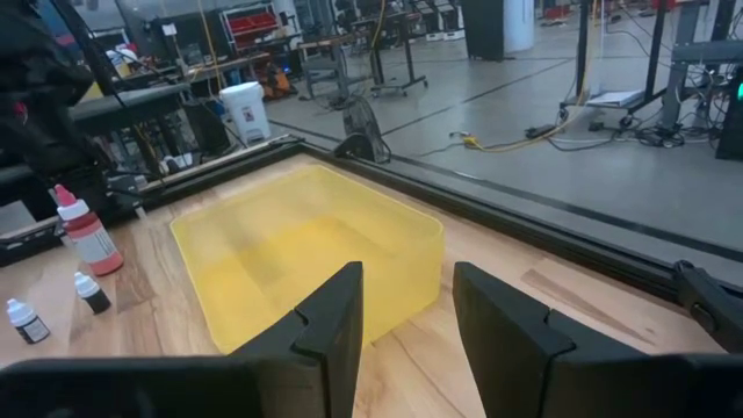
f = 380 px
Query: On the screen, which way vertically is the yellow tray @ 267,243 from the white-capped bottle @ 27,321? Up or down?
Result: up
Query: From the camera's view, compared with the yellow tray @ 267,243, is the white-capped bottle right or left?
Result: left
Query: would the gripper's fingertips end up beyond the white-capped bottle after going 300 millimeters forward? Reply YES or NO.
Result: YES
